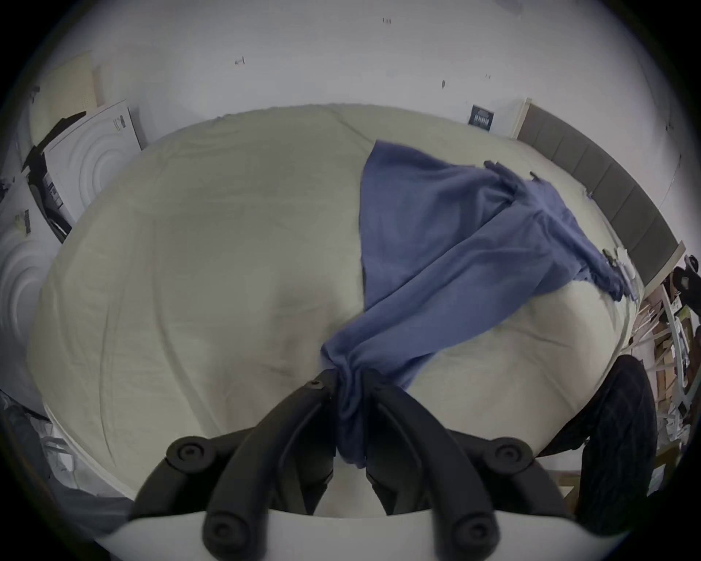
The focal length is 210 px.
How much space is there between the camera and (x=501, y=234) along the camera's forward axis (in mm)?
187

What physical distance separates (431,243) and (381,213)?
0.059 meters

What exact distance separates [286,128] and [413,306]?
475 millimetres

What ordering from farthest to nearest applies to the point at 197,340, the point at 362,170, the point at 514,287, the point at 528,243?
the point at 362,170 → the point at 528,243 → the point at 514,287 → the point at 197,340

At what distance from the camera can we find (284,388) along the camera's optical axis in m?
0.116

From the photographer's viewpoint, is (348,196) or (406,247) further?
(348,196)

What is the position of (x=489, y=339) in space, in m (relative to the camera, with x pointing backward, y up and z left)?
(-0.146, -0.049, -0.117)

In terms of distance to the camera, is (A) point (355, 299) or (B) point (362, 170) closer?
(A) point (355, 299)

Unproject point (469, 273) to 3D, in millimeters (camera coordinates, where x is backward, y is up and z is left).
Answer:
(-156, 6, -100)

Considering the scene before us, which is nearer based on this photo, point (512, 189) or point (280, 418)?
point (280, 418)

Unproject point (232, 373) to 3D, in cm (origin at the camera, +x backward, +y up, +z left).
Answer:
(-11.6, -6.2, 7.9)

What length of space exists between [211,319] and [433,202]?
9.65 inches

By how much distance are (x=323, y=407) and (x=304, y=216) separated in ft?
0.563

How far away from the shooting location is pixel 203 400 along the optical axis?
0.103 meters

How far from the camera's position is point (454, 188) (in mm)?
227

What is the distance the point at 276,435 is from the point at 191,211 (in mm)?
261

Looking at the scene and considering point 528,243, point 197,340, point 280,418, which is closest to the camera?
point 280,418

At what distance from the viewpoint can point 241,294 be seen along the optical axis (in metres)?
0.146

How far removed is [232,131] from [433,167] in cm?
49.6

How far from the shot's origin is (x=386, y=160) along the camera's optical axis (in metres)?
0.250

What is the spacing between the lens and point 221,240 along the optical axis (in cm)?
17.3

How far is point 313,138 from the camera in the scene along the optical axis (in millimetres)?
327

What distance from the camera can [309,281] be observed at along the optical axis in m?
0.157
